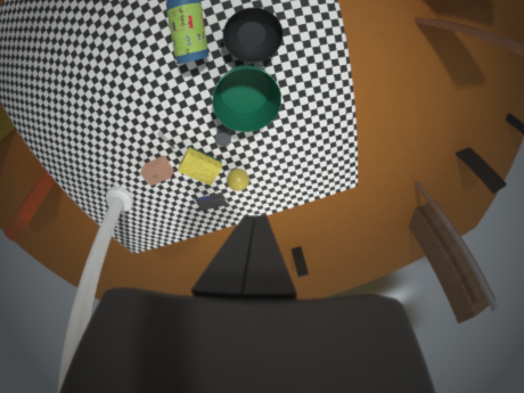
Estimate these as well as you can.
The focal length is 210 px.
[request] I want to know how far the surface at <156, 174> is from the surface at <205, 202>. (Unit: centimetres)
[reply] 17.5
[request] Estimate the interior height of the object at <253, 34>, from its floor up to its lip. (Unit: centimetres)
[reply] 4.0
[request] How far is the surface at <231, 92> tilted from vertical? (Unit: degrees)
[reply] 90
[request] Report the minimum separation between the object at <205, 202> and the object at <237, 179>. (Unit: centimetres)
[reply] 5.6
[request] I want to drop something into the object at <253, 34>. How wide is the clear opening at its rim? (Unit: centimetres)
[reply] 10.2
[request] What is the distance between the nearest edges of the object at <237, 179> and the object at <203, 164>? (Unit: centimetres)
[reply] 2.4
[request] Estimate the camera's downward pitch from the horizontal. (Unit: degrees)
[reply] 46
